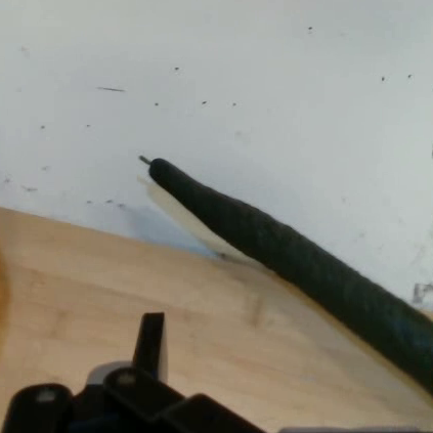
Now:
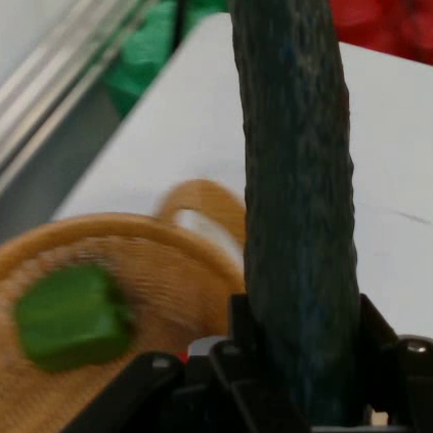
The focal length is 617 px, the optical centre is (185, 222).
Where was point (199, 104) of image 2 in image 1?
out of view
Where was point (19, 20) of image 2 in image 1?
out of view
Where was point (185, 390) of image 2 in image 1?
moved
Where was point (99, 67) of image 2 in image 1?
out of view
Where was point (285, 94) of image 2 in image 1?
out of view
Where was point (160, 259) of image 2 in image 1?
out of view
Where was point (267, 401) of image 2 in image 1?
on the gripper
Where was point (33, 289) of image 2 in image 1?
out of view
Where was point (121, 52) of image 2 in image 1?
out of view
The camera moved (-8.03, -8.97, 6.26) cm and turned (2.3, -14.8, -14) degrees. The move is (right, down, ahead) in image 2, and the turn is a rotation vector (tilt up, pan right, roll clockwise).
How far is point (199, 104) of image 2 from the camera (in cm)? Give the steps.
Same point in image 1: out of view, so can't triangulate
Estimated depth ≈ 63.9 cm
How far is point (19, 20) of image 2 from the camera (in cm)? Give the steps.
Same point in image 1: out of view, so can't triangulate
Estimated depth ≈ 73.2 cm
